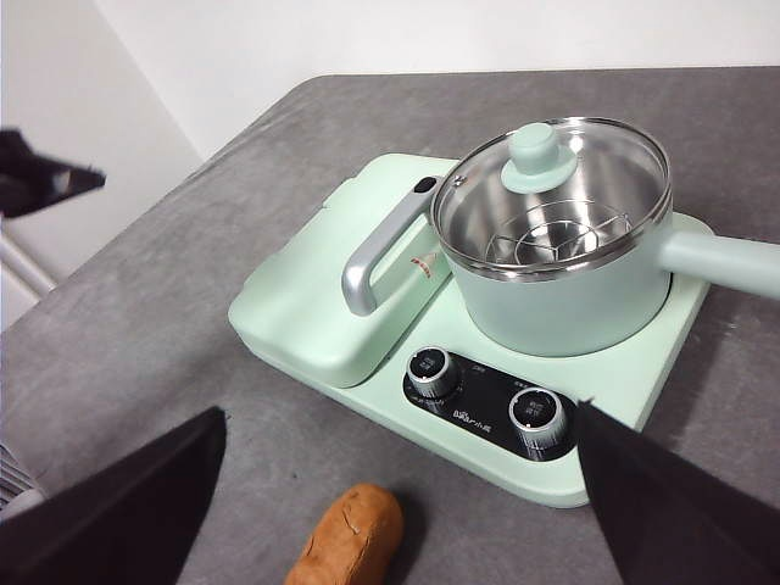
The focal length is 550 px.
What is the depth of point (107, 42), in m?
1.278
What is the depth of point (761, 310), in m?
0.416
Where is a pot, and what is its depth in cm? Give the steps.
Pixel: (578, 228)
Edges: (521, 128), (585, 353)
Apparent size = √((585 - 521)² + (353 - 128)²) = 234 px
Physical size ≈ 15.5 cm
Depth = focal length × physical size / apparent size = 550 × 15.5 / 234 = 36.4 cm
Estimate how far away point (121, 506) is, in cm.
8.4
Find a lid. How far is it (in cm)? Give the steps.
Pixel: (558, 195)
Edges: (436, 229), (667, 167)
Apparent size = √((667 - 436)² + (229 - 167)²) = 239 px
Physical size ≈ 15.1 cm
Depth = focal length × physical size / apparent size = 550 × 15.1 / 239 = 34.7 cm
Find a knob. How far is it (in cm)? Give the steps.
Pixel: (538, 414)
Edges: (527, 389), (549, 446)
Apparent size = √((549 - 527)² + (446 - 389)²) = 61 px
Physical size ≈ 3.7 cm
Depth = focal length × physical size / apparent size = 550 × 3.7 / 61 = 33.4 cm
